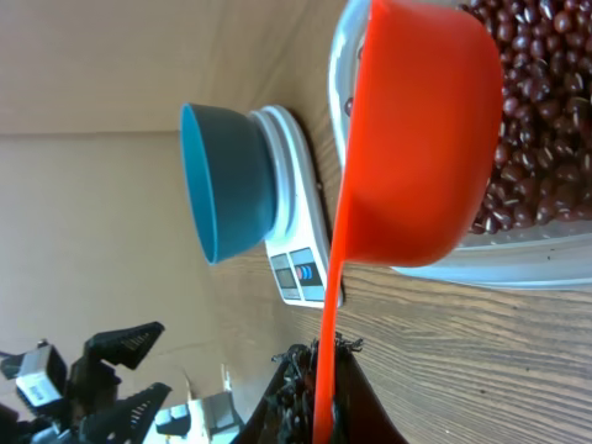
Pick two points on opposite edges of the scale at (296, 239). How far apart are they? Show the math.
Actual size ~ 21.0 cm
Opposite edges: (281, 107), (304, 305)
Apparent size = sqrt((304 - 281)**2 + (305 - 107)**2) = 199 px
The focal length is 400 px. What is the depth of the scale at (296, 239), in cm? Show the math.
Depth = focal length * actual size / apparent size = 400 * 21.0 / 199 = 42.2 cm
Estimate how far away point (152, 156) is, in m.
1.09
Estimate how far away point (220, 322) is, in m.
1.12
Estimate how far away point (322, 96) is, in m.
0.36
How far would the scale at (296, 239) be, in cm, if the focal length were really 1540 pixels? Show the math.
Depth = focal length * actual size / apparent size = 1540 * 21.0 / 199 = 162.5 cm
